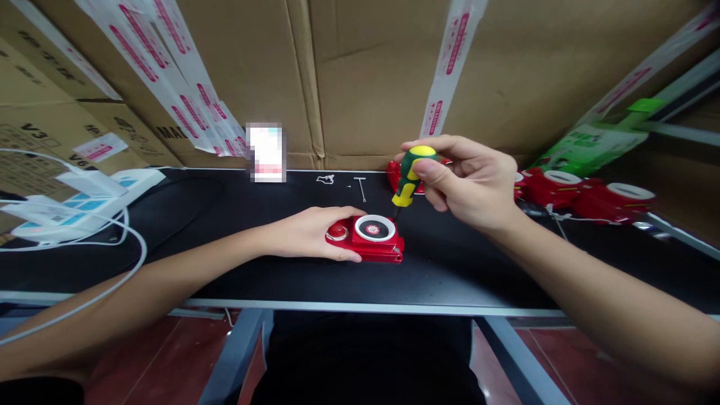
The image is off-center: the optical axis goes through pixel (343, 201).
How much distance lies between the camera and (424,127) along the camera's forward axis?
1.265ft

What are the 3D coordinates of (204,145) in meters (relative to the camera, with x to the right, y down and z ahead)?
(-0.341, -0.184, 0.432)

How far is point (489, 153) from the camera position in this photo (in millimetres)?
155

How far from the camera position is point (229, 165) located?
1.617 ft

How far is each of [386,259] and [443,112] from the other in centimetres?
39.6

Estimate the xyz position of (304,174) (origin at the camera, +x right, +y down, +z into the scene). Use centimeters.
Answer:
(-9.8, -9.2, 44.8)

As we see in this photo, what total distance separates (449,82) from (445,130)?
4.30 inches

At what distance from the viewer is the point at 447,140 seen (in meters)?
0.16

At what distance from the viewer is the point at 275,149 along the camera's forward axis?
41.6 centimetres

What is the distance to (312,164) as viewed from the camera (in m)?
0.48

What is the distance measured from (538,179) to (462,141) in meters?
0.36

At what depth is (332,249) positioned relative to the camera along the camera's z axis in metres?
0.22

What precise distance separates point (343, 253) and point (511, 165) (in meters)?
0.21

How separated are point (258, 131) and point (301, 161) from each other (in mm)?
126

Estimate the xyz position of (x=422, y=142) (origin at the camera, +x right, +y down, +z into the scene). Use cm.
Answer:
(7.5, -7.5, 16.6)

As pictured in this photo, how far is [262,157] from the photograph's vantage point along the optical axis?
1.297 ft

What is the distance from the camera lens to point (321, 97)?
13.78 inches

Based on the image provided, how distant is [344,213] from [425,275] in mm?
164
